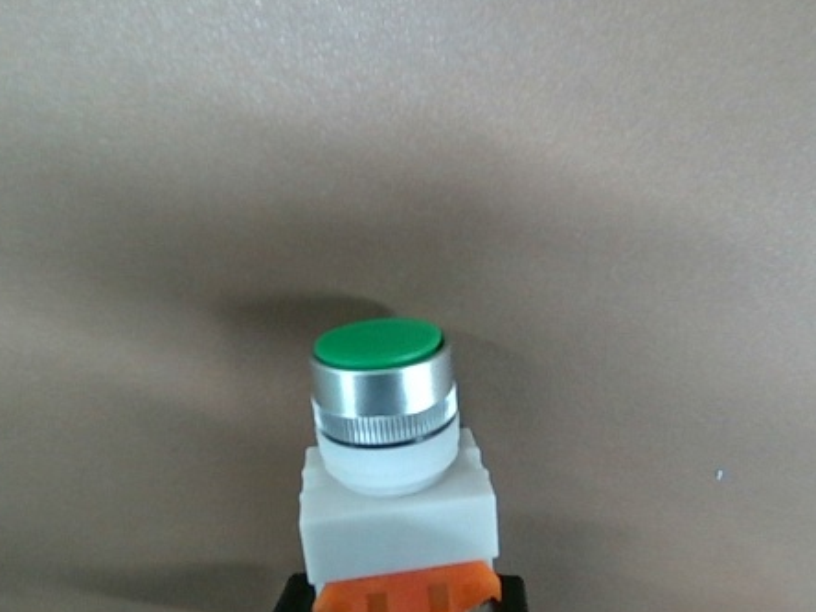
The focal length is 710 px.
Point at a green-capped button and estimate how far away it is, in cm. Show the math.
Location: (375, 344)
Opposite edges: (314, 351), (442, 337)
Size in pixels = sqrt((442 - 314)^2 + (351 - 337)^2) = 129 px
Physical size ≈ 2.4 cm
Depth = focal length * physical size / size in pixels = 710 * 2.4 / 129 = 13.2 cm
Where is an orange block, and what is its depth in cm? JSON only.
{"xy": [412, 611], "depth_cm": 14.1}
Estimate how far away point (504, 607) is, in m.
0.144
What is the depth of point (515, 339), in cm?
15.7
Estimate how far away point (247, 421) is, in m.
0.153
